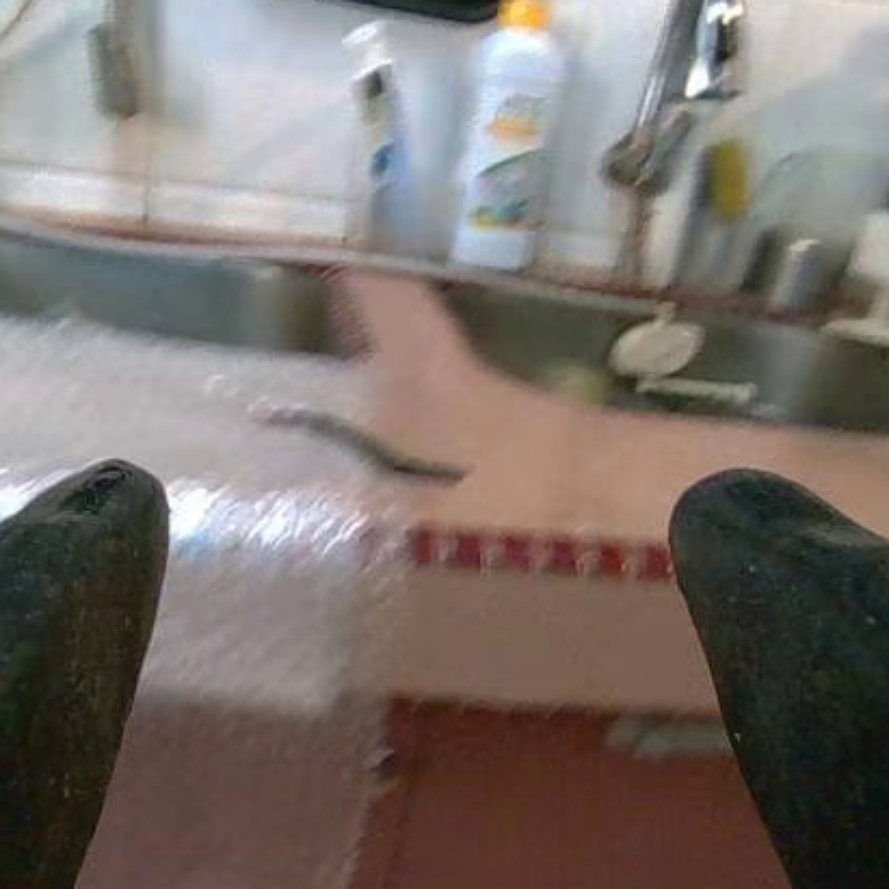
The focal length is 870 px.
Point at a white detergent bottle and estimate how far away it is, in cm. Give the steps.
Location: (518, 61)
Edges: (469, 125), (548, 137)
Size in pixels = √((548 − 469)² + (137 − 125)²) = 80 px
Physical size ≈ 7.2 cm
Depth = focal length × physical size ÷ size in pixels = 870 × 7.2 ÷ 80 = 78.3 cm
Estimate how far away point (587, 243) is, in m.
0.882
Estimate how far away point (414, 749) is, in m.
0.458
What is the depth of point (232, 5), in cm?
76.9
